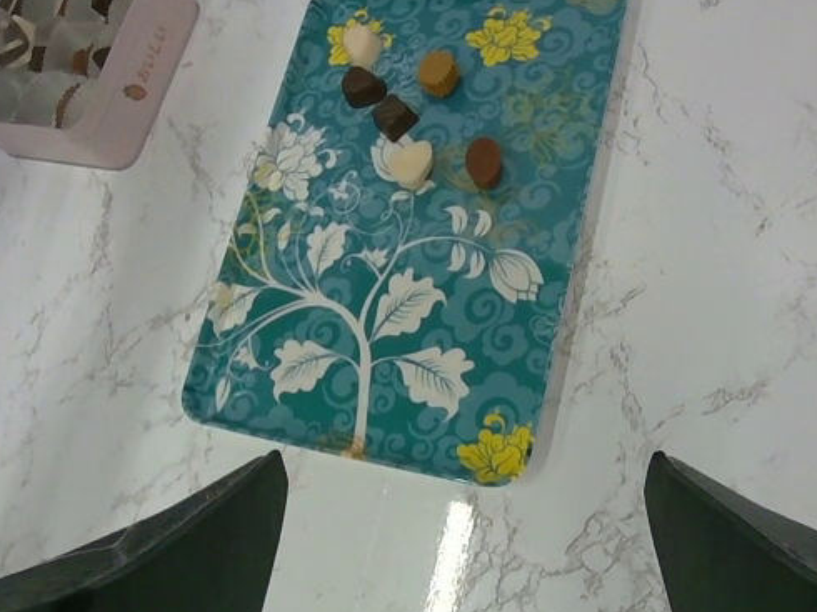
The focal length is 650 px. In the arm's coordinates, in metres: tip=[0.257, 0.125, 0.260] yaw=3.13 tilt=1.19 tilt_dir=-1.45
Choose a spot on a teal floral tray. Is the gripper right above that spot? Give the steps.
Teal floral tray: pixel (382, 322)
Spot straight below the gripper: (600, 539)
Error right in the picture ≈ -0.139 m
Error up in the picture ≈ 0.148 m
Picture right, in the arm's axes = (cos(yaw), sin(yaw)) = (cos(3.13), sin(3.13)) = (-1.000, 0.012)
Picture up, in the arm's axes = (-sin(yaw), cos(yaw)) = (-0.012, -1.000)
Move = error right * picture right + error up * picture up = -0.139 * (-1.000, 0.012) + 0.148 * (-0.012, -1.000) = (0.137, -0.150) m
New position = tip + move = (0.257, 0.125) + (0.137, -0.150) = (0.394, -0.025) m
Length of the move = sqrt(0.137^2 + (-0.150)^2) = 0.203 m
Lined up (within 0.02 m)? 0.203 >= 0.02, so no
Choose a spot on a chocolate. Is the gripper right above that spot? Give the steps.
Chocolate: pixel (364, 89)
Spot straight below the gripper: (600, 539)
Error right in the picture ≈ -0.153 m
Error up in the picture ≈ 0.334 m
Picture right, in the arm's axes = (cos(yaw), sin(yaw)) = (cos(3.13), sin(3.13)) = (-1.000, 0.012)
Picture up, in the arm's axes = (-sin(yaw), cos(yaw)) = (-0.012, -1.000)
Move = error right * picture right + error up * picture up = -0.153 * (-1.000, 0.012) + 0.334 * (-0.012, -1.000) = (0.149, -0.336) m
New position = tip + move = (0.257, 0.125) + (0.149, -0.336) = (0.406, -0.211) m
Length of the move = sqrt(0.149^2 + (-0.336)^2) = 0.368 m
Lined up (within 0.02 m)? 0.368 >= 0.02, so no
